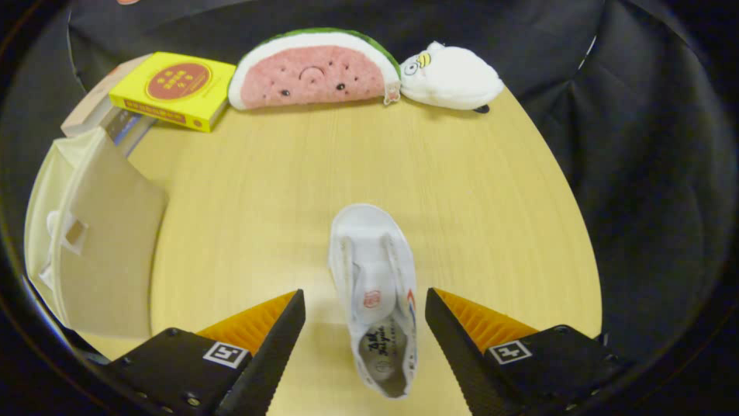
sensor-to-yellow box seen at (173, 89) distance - 30 centimetres
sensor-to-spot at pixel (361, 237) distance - 22 centimetres
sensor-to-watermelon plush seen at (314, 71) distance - 33 centimetres
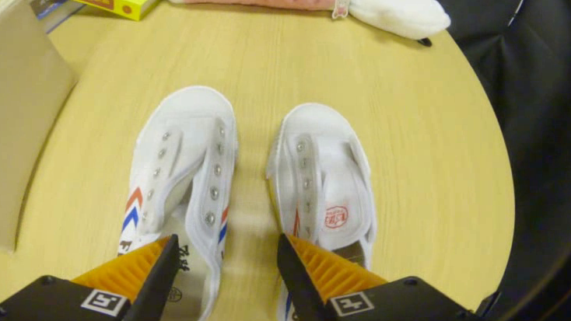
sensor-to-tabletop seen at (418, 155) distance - 28 centimetres
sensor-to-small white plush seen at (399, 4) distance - 30 centimetres
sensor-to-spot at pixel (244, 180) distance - 23 centimetres
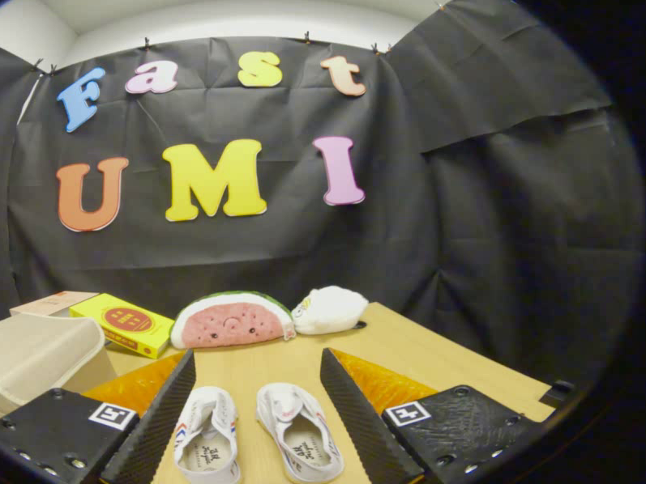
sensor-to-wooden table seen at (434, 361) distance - 43 centimetres
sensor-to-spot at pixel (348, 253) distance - 99 centimetres
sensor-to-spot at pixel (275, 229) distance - 91 centimetres
